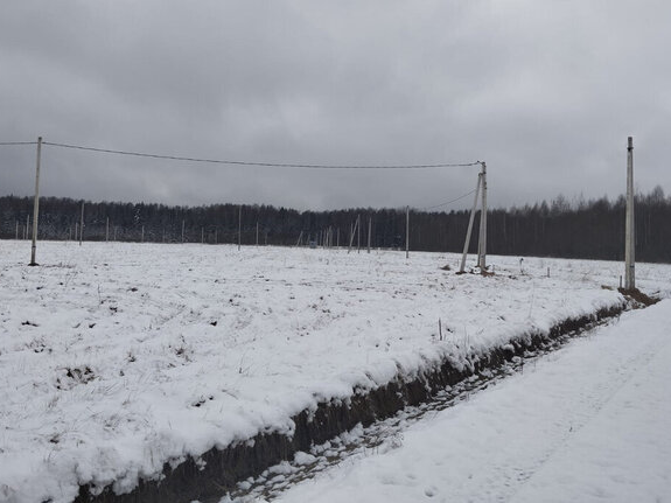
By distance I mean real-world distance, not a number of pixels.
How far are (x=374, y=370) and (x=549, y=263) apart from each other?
5445 centimetres

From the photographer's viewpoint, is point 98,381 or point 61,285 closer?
point 98,381

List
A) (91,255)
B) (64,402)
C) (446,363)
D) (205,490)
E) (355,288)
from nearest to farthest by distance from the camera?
1. (205,490)
2. (64,402)
3. (446,363)
4. (355,288)
5. (91,255)

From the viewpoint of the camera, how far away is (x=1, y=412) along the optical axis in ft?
16.4

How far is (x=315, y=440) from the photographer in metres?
5.62

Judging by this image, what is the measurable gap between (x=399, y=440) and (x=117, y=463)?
2953mm

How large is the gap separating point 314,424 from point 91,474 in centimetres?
257

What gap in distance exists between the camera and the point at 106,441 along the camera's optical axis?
442 centimetres

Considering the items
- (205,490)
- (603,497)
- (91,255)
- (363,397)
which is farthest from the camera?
(91,255)

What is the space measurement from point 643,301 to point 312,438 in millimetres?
19097

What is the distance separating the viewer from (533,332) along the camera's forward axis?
1076 centimetres

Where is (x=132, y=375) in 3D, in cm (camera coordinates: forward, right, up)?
(646, -289, -177)

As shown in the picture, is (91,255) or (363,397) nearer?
(363,397)

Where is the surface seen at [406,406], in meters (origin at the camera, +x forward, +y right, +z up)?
(6.83, 1.09, -2.38)

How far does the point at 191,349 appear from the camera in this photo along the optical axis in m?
7.67

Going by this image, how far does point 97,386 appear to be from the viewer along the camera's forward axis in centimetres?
594

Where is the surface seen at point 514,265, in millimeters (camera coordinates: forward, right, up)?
(45983, 18540, -1470)

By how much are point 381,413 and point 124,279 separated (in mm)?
11177

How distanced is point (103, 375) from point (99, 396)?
0.80 m

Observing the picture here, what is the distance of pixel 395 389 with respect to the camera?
6.94m

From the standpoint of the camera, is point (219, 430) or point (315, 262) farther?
point (315, 262)

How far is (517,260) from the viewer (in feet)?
194

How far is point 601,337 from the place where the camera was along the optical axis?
10822 mm
